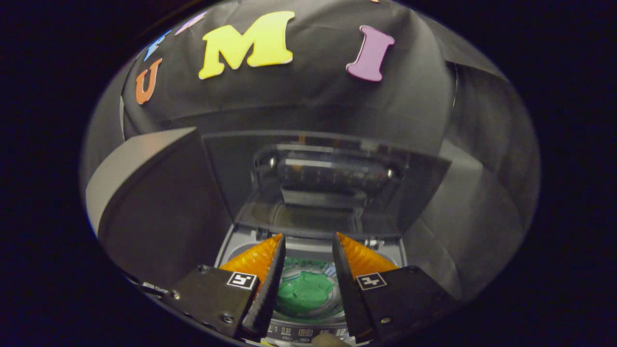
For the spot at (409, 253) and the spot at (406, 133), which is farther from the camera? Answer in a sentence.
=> In terms of distance to the camera, between the spot at (409, 253) and the spot at (406, 133) the larger belongs to the spot at (409, 253).
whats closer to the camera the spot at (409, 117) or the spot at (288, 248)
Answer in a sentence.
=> In this photo, of the spot at (409, 117) and the spot at (288, 248), the one closer to the camera is the spot at (288, 248).
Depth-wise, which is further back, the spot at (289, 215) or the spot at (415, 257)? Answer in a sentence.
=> Of the spot at (289, 215) and the spot at (415, 257), the camera is farther from the spot at (415, 257).
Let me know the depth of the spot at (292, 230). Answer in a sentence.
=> The spot at (292, 230) is at a depth of 10.5 inches.
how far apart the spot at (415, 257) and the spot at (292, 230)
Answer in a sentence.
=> Measured in 3D, the distance from the spot at (415, 257) to the spot at (292, 230) is 27.7 inches.
